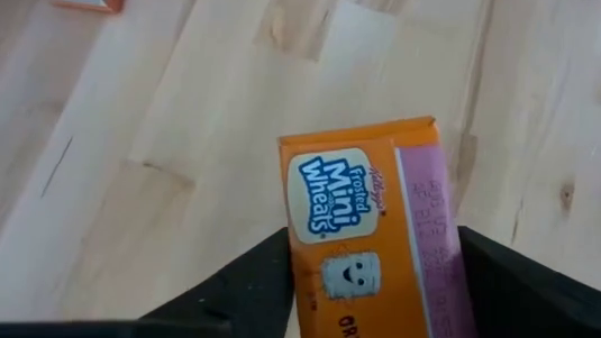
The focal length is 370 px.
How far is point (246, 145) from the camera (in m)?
0.217
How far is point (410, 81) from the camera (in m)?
0.232
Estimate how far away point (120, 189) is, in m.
0.206
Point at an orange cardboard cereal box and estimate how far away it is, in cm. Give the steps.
Pixel: (389, 336)
Endpoints: (295, 272), (459, 251)
Apparent span = √((459 − 295)² + (272 − 251)²) = 165 px
Real span ≈ 4.0 cm
Depth = focal length × real span ÷ apparent span = 370 × 4.0 ÷ 165 = 9.0 cm
